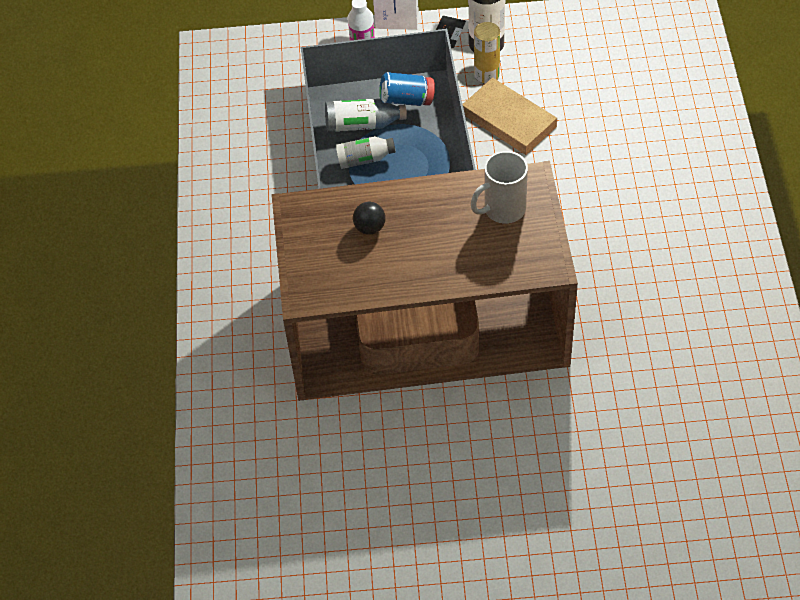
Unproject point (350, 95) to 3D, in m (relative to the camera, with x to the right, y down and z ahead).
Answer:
(-0.103, -0.424, 3.219)

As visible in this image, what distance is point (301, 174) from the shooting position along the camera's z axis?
3.108 m

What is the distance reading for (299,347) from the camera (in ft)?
9.267

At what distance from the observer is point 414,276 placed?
103.52 inches

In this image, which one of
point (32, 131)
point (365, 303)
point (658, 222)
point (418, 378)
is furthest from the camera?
point (32, 131)

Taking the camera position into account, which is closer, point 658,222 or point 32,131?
point 658,222

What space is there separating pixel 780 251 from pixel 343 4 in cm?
169.9

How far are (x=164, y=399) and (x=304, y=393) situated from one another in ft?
2.702

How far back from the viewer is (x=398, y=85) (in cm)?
307.1

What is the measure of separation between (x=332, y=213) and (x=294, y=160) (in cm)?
44.6

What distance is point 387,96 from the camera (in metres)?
3.074

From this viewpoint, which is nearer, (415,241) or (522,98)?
(415,241)

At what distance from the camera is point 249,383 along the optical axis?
2.834 metres

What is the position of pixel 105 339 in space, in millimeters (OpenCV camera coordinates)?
(-689, 92, 3629)

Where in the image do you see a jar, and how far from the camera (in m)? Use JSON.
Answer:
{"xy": [406, 89], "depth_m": 3.075}

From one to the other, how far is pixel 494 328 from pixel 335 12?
5.299 ft

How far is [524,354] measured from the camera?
9.277ft

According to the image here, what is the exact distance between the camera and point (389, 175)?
3.088 metres
